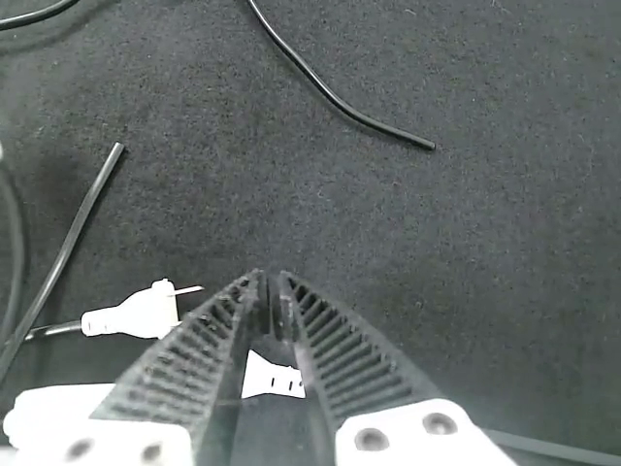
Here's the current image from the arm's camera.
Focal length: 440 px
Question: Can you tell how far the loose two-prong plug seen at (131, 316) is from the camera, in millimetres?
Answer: 184

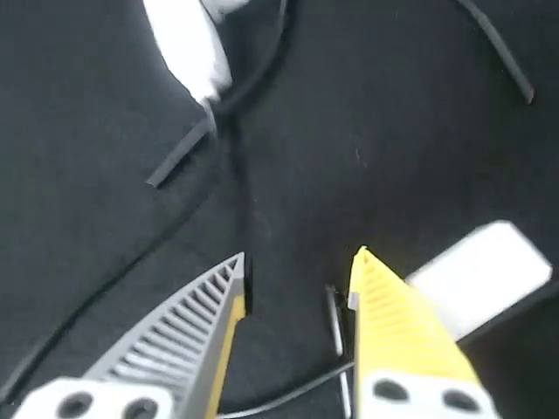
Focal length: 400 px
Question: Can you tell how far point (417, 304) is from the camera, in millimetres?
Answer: 103

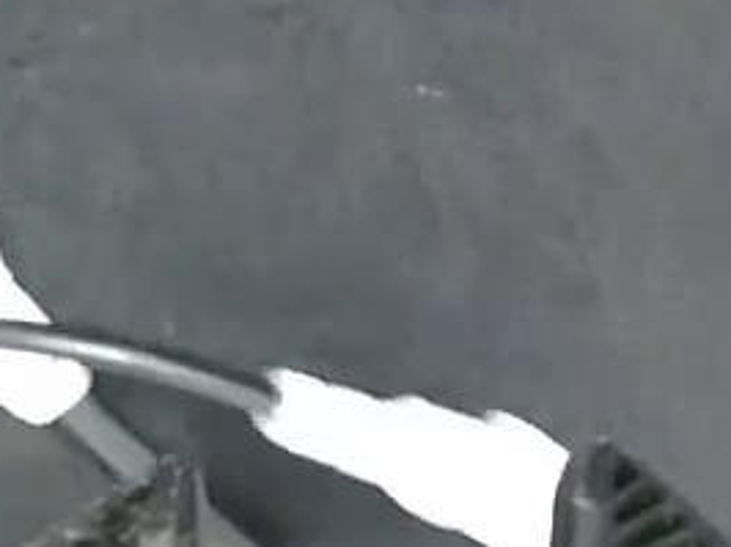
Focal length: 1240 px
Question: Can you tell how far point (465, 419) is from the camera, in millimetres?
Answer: 170

